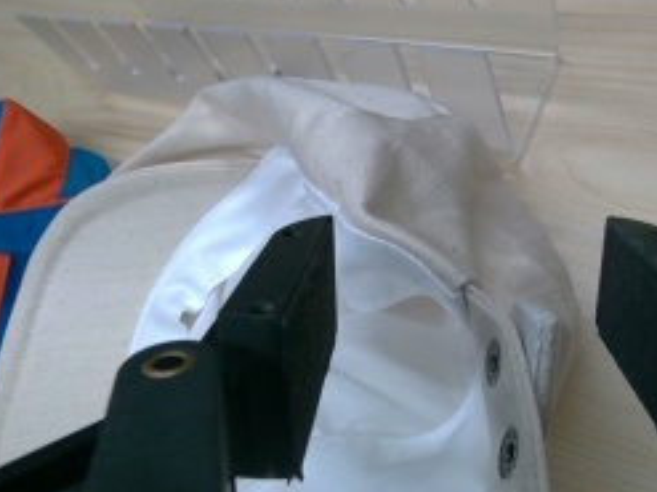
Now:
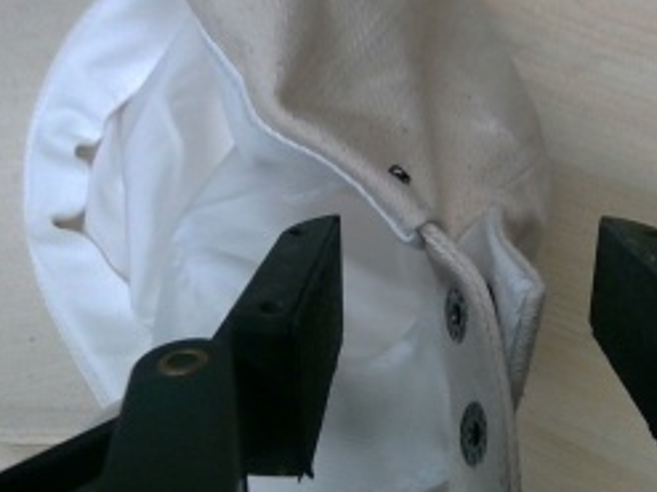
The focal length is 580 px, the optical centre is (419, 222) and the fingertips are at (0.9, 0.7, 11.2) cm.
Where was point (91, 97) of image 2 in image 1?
[201, 274]
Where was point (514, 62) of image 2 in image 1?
[546, 233]
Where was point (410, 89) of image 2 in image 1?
[459, 223]
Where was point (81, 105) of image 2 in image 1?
[192, 280]
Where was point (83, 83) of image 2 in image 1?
[198, 264]
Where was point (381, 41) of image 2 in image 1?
[438, 189]
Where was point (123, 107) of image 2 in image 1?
[225, 282]
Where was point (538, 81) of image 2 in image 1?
[569, 254]
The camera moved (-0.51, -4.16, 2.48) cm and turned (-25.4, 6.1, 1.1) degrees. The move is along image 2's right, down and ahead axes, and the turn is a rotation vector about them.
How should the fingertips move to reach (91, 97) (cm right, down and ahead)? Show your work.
Same point in image 1: (201, 274)
Lens distortion: small
Corrected for the turn = (201, 274) rotated by (25.4, -6.1, -1.1) degrees = (109, 9)
Parallax in y = 9 - 97 = -88 px
Pixels from centre = 9 - 222 = -213 px
Depth = (focal length · move down - pixels from centre · move ahead) / parallax = (580 · (-4.16) - (-213) · 2.48) / (-88) = (-2412.8 - (-528.24)) / (-88) = -1884.56 / (-88) = 21.4 cm
Right of the camera = (x - centre x) · depth / focal length = (91 - 419) · 21.4 / 580 = -12.1 cm
Down from the camera = (y - centre y) · depth / focal length = (97 - 222) · 21.4 / 580 = -4.6 cm
Offset = (right, down, depth) - fingertips = (-12.1, -4.6, 21.4) - (0.9, 0.7, 11.2) = (-13.0, -5.3, 10.2) cm
Would closing now pinch that exact spot? no
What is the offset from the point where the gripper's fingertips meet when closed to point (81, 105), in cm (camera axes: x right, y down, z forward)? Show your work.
Same point in image 1: (192, 280)
Lens distortion: small
Corrected for the turn = (192, 280) rotated by (25.4, -6.1, -1.1) degrees = (100, 16)
Parallax in y = 16 - 105 = -89 px
Pixels from centre = 16 - 222 = -206 px
Depth = (focal length · move down - pixels from centre · move ahead) / parallax = (580 · (-4.16) - (-206) · 2.48) / (-89) = (-2412.8 - (-510.88)) / (-89) = -1901.92 / (-89) = 21.4 cm
Right of the camera = (x - centre x) · depth / focal length = (81 - 419) · 21.4 / 580 = -12.5 cm
Down from the camera = (y - centre y) · depth / focal length = (105 - 222) · 21.4 / 580 = -4.3 cm
Offset = (right, down, depth) - fingertips = (-12.5, -4.3, 21.4) - (0.9, 0.7, 11.2) = (-13.4, -5.0, 10.2) cm
Would closing now pinch that exact spot? no
